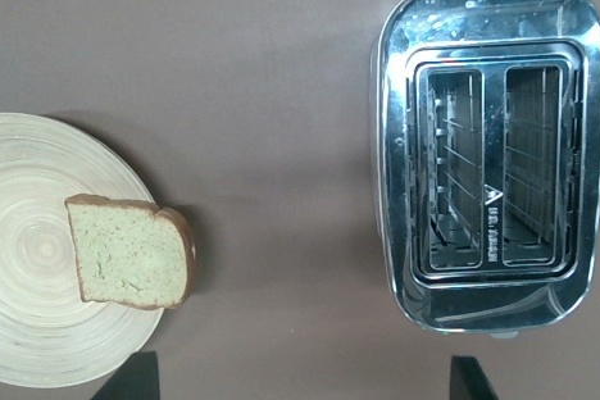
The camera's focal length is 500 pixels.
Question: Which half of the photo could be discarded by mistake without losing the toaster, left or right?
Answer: Left

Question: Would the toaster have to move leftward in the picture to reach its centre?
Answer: Yes

